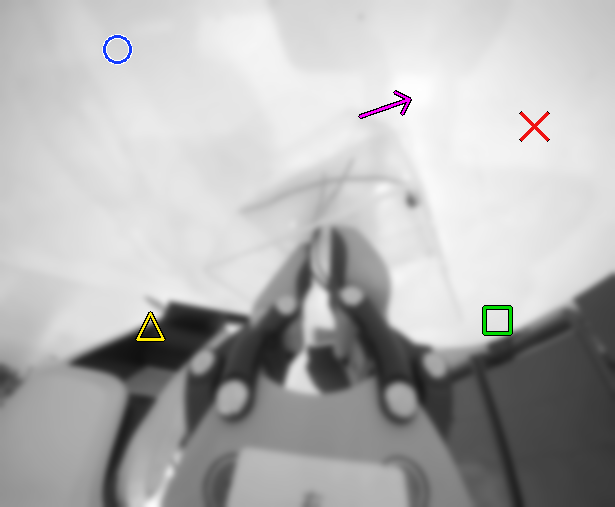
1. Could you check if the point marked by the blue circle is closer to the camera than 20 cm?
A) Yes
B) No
A
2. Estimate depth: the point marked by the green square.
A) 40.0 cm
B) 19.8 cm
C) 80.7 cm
B
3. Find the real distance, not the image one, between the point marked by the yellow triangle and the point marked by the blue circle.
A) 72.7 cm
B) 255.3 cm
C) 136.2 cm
A
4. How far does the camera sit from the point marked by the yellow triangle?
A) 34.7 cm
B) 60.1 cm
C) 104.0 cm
B
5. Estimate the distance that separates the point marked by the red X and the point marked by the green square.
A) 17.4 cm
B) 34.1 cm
A
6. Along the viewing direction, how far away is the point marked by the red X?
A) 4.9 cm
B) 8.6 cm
B
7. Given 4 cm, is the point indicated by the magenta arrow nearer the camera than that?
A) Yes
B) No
B
